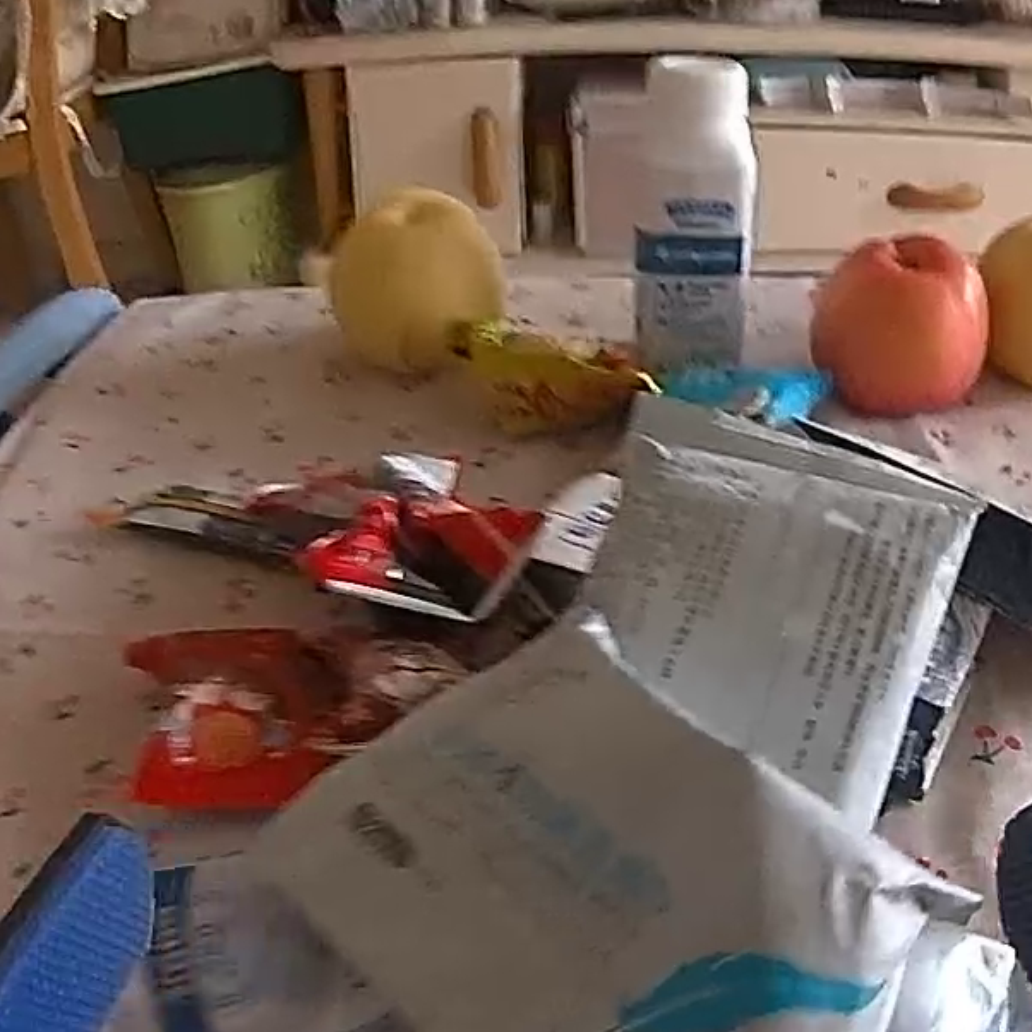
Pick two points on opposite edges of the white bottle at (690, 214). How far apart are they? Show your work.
True span ≈ 4.9 cm
Edges: (631, 214), (753, 214)
Span in the image = 753 - 631 = 122 px
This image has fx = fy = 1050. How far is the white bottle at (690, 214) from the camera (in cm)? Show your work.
Depth = focal length * true span / span in the image = 1050 * 4.9 / 122 = 42.2 cm
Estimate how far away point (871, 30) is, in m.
1.282
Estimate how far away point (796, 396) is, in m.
0.401
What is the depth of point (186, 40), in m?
1.392
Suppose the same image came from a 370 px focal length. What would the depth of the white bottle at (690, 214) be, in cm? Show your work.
Depth = focal length * true span / span in the image = 370 * 4.9 / 122 = 14.9 cm
